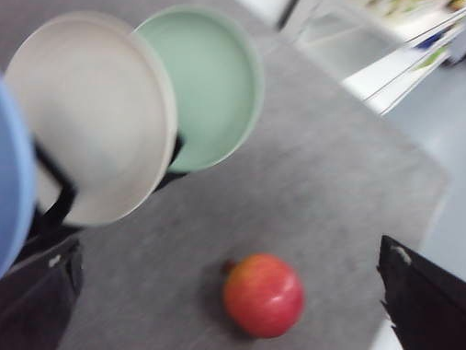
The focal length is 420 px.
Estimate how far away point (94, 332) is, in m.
0.375
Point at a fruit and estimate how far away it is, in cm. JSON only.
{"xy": [263, 288], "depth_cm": 40.6}
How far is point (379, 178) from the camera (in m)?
0.756
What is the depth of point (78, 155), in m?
0.439
